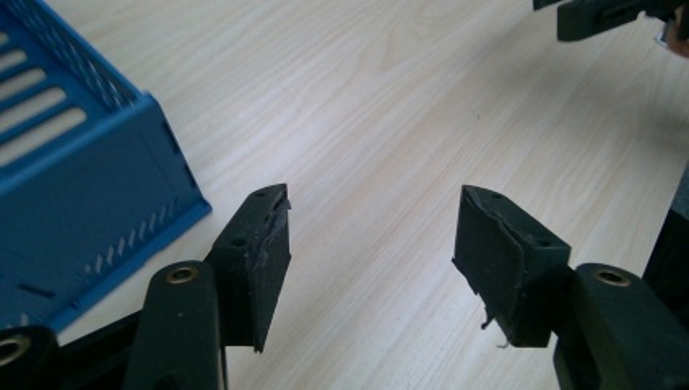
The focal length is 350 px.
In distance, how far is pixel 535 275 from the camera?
0.233 ft

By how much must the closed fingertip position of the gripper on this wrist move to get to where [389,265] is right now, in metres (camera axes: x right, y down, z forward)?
(0.018, 0.036, 0.104)

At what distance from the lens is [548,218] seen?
0.25 metres

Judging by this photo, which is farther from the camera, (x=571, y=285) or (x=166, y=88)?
(x=166, y=88)

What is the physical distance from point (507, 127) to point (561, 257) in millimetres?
242

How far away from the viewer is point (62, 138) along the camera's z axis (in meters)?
0.23

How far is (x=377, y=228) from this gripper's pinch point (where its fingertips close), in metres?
0.12

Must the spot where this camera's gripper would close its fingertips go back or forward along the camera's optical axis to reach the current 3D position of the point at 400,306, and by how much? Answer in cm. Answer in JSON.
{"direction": "forward", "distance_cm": 9.4}

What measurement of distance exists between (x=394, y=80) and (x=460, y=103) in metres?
0.06

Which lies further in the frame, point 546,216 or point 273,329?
point 546,216

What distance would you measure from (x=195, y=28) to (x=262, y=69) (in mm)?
70

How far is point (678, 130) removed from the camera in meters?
0.31

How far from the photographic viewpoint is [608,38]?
0.36m

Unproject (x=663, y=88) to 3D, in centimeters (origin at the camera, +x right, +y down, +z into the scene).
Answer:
(30.4, -10.2, 33.4)

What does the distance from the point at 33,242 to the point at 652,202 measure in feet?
1.25

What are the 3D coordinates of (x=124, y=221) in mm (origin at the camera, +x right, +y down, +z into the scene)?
(-108, 13, 172)

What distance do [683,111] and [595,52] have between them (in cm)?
9.3

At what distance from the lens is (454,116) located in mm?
282

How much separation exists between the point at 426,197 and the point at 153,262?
0.17m

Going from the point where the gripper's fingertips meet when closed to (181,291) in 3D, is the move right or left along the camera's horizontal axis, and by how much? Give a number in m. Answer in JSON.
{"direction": "left", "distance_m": 0.037}

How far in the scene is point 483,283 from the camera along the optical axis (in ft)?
0.29

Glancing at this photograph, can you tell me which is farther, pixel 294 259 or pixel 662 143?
pixel 662 143

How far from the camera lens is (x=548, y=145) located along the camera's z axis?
0.923 ft

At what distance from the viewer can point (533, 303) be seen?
7.3 centimetres

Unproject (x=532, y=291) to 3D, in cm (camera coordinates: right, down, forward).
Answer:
(3.9, 2.0, 7.2)

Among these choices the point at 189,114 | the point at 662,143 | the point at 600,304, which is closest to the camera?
the point at 600,304

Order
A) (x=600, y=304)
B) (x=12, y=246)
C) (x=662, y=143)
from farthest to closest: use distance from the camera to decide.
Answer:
(x=662, y=143), (x=12, y=246), (x=600, y=304)
